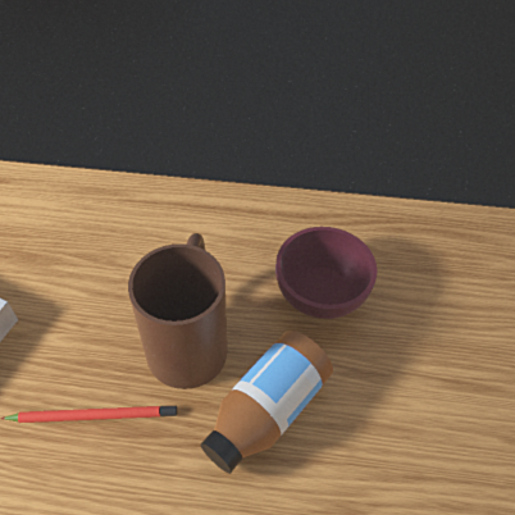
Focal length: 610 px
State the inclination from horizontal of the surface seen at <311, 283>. 0°
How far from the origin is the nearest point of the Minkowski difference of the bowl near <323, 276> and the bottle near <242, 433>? 2.8cm
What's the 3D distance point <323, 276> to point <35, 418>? 27.4cm
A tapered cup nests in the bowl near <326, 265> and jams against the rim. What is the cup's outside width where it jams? 7.8cm
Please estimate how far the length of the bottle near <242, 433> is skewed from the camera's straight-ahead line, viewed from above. 37°
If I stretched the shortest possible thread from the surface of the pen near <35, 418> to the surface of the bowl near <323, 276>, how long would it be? 12.7cm
